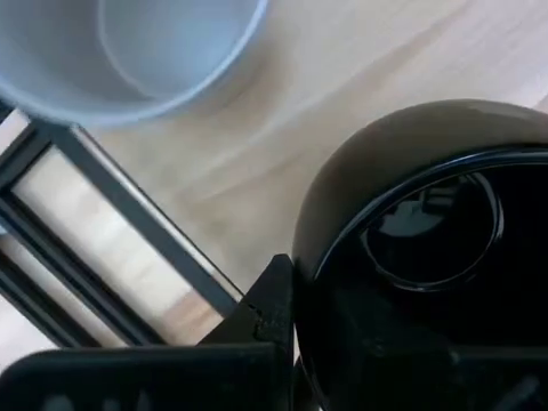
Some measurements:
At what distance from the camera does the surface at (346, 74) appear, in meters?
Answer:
I'd estimate 0.350 meters.
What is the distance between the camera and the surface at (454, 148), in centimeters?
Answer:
The depth is 8.5 centimeters.
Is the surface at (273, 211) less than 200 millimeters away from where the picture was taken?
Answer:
no
